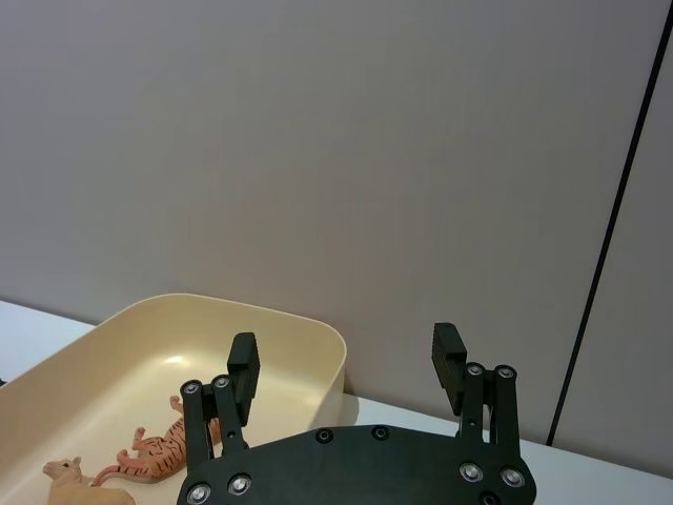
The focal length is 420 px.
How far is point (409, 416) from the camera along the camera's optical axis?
395 millimetres

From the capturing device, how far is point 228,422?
5.52 inches

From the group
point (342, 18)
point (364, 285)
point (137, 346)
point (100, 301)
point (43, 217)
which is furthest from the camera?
point (100, 301)

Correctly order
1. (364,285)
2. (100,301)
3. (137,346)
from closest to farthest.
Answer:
(364,285) → (137,346) → (100,301)

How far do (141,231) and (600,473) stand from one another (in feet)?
1.578

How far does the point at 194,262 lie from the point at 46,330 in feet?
0.862

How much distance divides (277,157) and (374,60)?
109 mm

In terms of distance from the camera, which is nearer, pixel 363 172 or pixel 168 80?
pixel 363 172

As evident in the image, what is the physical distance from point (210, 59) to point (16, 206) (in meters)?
0.345

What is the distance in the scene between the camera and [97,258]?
484 mm

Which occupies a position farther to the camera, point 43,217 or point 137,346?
point 43,217

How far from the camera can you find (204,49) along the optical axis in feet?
1.067

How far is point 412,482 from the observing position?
0.334 ft

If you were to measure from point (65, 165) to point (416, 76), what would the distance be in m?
0.376

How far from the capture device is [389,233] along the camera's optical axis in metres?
0.337

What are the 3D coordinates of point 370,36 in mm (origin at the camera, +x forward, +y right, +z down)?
(280, 24, -147)

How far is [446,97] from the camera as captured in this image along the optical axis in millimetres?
279

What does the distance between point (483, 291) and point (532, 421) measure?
136 millimetres

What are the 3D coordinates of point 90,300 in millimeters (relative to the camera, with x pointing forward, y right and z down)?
(523, -311, 60)

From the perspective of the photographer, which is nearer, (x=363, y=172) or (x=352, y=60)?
(x=352, y=60)

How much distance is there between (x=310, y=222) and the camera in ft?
1.179

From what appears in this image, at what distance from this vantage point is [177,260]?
439 millimetres

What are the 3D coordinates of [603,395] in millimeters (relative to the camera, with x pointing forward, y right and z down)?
(330, 216, 115)
